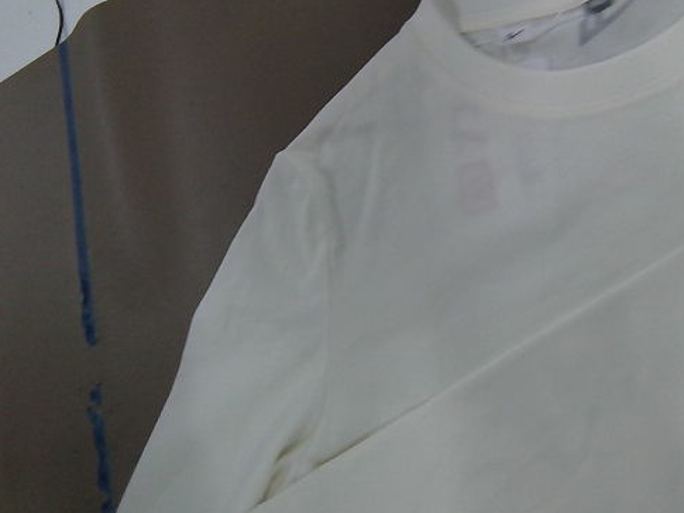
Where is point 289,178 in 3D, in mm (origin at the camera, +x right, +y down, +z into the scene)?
(-33, -50, 414)

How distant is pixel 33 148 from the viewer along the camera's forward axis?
21.59 inches

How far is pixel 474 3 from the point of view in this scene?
365mm

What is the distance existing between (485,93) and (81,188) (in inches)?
12.72

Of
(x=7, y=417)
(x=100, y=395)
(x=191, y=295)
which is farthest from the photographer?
(x=7, y=417)

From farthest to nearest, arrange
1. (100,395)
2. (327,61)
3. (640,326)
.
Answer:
(100,395) > (327,61) > (640,326)

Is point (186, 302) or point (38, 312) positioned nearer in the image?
point (186, 302)

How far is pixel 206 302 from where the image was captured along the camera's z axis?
43.4cm

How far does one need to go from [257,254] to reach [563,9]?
23.1 cm

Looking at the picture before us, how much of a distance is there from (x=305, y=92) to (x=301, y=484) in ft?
0.783

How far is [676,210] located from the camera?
298 millimetres

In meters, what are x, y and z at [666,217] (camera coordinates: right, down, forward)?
(0.153, -0.018, 0.300)

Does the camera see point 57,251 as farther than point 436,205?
Yes

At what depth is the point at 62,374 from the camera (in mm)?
492

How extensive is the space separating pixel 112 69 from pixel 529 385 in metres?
0.394

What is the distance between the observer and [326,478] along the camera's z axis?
0.370m

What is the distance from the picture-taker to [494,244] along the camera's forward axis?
1.117 ft

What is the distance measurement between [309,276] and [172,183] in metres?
0.136

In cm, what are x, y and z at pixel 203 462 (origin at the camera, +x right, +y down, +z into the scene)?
(-8.5, 12.8, 41.6)

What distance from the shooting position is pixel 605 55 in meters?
0.324

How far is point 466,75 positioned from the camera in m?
0.362

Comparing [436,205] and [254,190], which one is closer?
[436,205]

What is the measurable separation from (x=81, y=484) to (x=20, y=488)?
0.064 m
